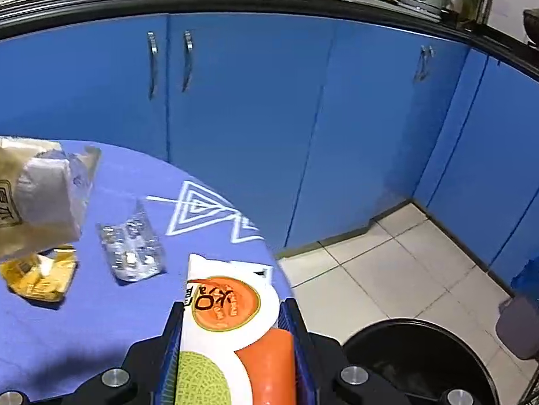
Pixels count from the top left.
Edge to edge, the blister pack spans 2.0 inches.
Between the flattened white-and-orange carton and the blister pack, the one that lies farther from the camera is the blister pack.
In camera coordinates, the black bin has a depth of 14.6 inches.
